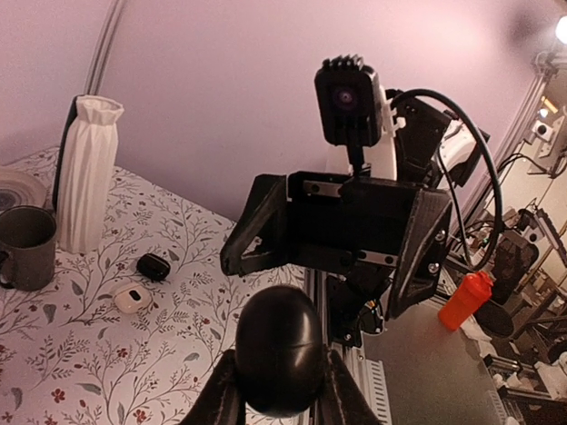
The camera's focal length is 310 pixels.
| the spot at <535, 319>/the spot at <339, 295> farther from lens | The spot at <535, 319>. |
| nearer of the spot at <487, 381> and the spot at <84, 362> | The spot at <84, 362>. |
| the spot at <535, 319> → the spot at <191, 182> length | 358.8 cm. |
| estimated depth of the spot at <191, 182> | 76.2 cm. |
